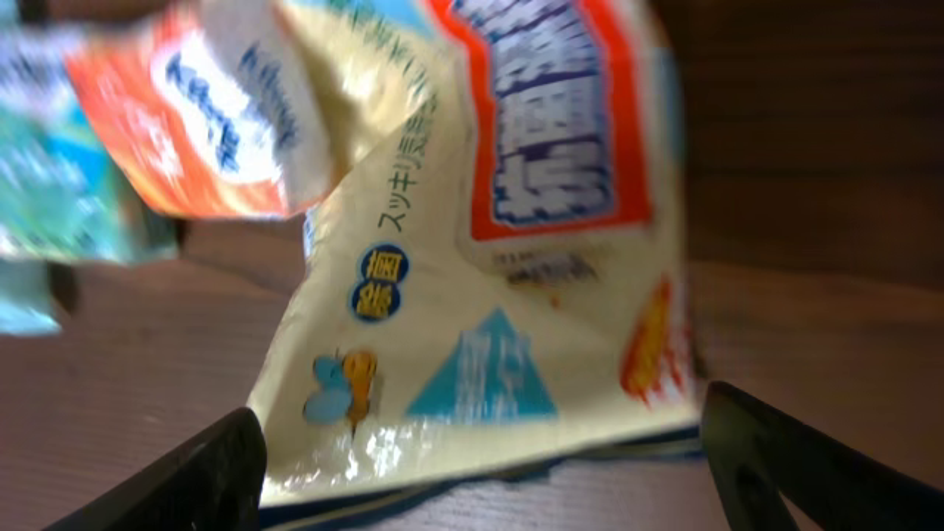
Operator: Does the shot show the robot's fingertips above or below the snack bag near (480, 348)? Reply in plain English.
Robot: The robot's fingertips appear below the snack bag near (480, 348) in the shot.
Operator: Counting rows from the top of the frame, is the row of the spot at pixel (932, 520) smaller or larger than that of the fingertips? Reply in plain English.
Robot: The row number is larger for the spot at pixel (932, 520).
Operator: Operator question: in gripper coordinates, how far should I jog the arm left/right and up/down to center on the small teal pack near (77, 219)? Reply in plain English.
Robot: Shift 12.7 centimetres left and 2.0 centimetres up.
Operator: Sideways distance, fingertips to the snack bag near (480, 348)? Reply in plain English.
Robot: 0.3 centimetres right or so.
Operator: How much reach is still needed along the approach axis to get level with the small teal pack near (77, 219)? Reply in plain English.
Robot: It's 7.3 centimetres.
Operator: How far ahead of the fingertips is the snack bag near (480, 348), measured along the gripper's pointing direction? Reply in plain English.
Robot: Estimated 1.3 centimetres.
